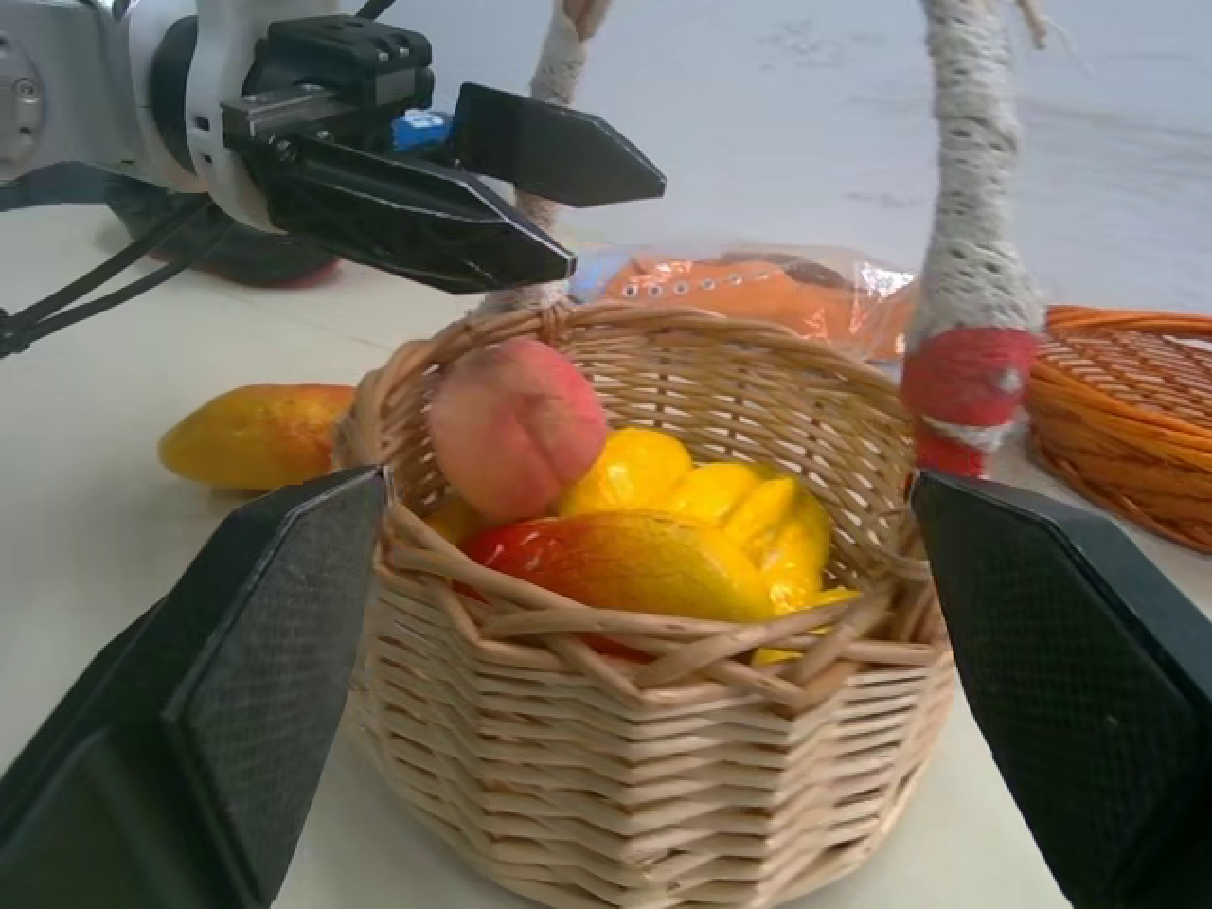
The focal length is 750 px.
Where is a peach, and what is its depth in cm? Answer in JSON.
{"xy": [516, 428], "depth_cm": 25.5}
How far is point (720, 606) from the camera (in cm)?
20.4
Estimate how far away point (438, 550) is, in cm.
16.1
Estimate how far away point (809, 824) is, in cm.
17.6
